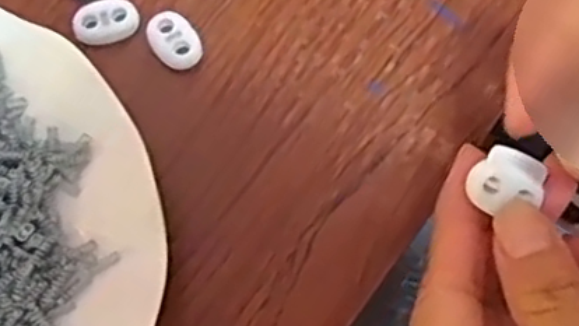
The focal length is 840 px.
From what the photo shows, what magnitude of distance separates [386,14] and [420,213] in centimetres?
7.4

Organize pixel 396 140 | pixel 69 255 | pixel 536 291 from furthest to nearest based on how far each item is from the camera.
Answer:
1. pixel 396 140
2. pixel 69 255
3. pixel 536 291

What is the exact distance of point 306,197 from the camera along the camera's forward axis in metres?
0.281

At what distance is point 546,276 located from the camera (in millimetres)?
223

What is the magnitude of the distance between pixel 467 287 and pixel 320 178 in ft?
0.232

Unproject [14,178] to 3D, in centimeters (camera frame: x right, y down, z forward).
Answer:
(-8.5, 0.5, 26.3)

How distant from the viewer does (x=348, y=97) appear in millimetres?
292

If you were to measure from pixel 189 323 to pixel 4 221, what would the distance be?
6.4cm

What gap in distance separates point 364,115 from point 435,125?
0.98 inches

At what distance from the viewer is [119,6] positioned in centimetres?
29.6

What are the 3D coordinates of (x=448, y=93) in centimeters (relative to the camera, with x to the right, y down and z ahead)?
(5.6, -2.4, 29.3)

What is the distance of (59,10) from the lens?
30.4 cm

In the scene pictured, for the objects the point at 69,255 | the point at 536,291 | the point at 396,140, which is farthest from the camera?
the point at 396,140

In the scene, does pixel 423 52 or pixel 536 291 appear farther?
pixel 423 52

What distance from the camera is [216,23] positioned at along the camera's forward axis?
29.9cm

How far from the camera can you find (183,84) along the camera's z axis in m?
0.289

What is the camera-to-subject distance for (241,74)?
293 mm

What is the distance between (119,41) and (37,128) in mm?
45

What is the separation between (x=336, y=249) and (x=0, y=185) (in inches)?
4.22

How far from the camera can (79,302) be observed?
0.254 meters

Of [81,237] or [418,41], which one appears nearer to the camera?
[81,237]

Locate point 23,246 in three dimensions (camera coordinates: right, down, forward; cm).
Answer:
(-8.1, 2.5, 25.9)

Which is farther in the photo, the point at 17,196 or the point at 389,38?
the point at 389,38
